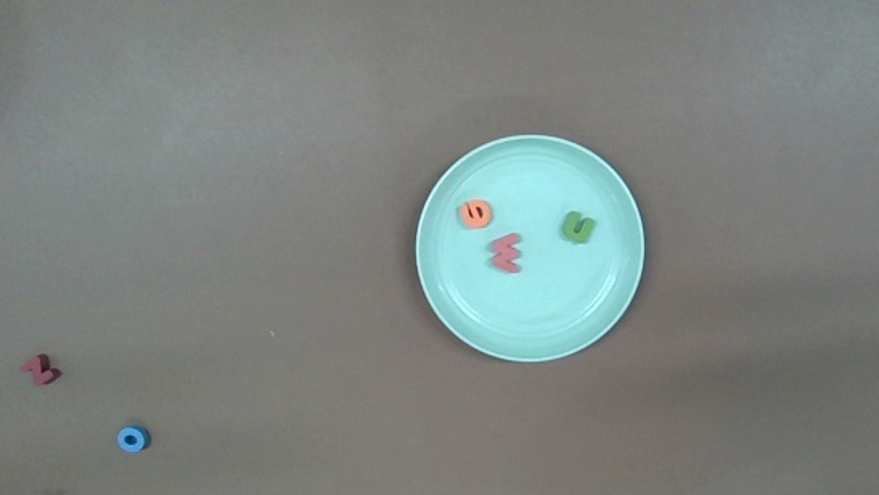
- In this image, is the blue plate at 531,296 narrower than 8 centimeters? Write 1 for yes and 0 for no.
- 0
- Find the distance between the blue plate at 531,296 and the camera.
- 572 millimeters
